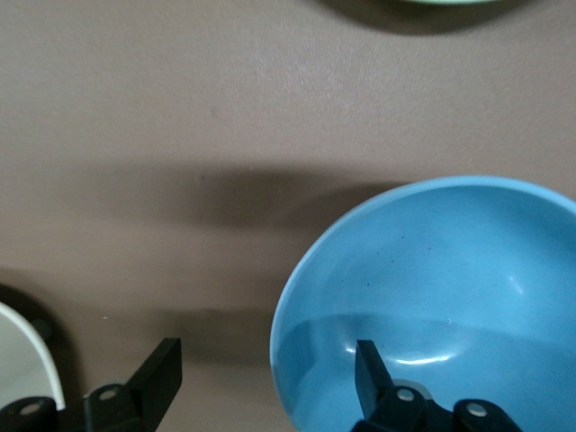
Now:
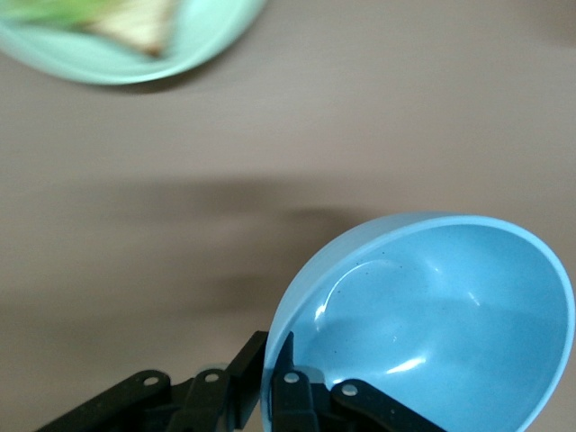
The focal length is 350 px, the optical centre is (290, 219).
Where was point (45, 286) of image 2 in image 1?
[226, 307]
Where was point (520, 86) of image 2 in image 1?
out of view
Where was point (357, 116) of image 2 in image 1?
out of view
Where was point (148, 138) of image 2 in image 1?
[427, 104]
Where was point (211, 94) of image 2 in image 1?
[546, 43]
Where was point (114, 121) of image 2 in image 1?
[382, 74]
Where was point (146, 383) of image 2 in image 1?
on the gripper
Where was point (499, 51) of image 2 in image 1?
out of view
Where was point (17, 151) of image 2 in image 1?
[230, 107]
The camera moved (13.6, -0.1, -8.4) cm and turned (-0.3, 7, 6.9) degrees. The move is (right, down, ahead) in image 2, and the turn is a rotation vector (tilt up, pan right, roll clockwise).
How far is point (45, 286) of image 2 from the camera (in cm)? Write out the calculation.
Match in image 1: (226, 307)
Lens distortion: small
Corrected for the turn = (226, 307) rotated by (0.3, -7, -6.9) degrees = (192, 317)
Parallax in x = 192 - 45 = 147 px
Pixels from centre = 192 - 290 = -98 px
Depth = (focal length · move right - pixels from centre · move ahead) / parallax = (350 · 13.6 - (-98) · (-8.4)) / 147 = (4760 - 823.2) / 147 = 3936.8 / 147 = 26.8 cm
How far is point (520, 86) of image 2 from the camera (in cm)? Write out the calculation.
Match in image 1: out of view, so can't triangulate
Depth by eye ≈ 26.4 cm
